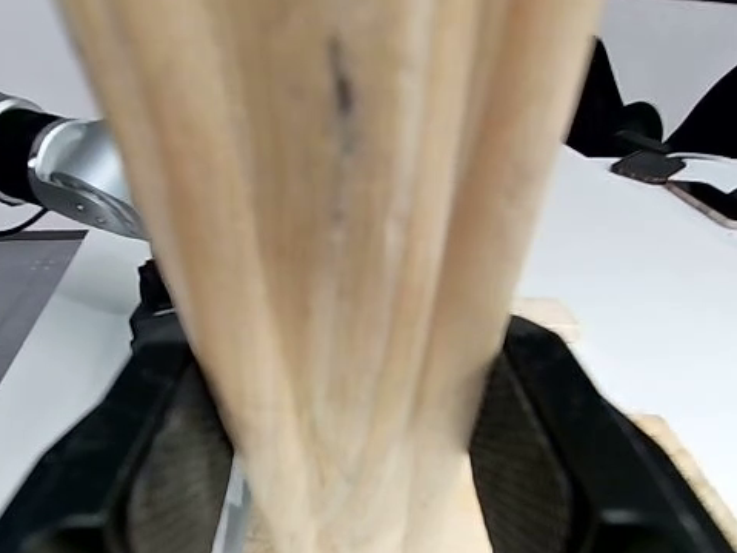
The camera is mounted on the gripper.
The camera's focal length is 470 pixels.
Q1. The point at (106, 180) is how far from the point at (93, 207)? (in millimetres) Just the number.
A1. 20

Q2. Would you say the point at (106, 180) is behind the point at (271, 351), depth-wise, from the camera's view?
A2. yep

Q3. Which is nearest the camera out of the point at (731, 207) and the point at (210, 333)?
A3. point at (210, 333)

Q4. distance camera the point at (93, 207)
(in millimetres) Just the number.
A4. 264

Q5. Camera-wise, the point at (396, 250) or the point at (120, 221), which is closer?
A5. point at (396, 250)

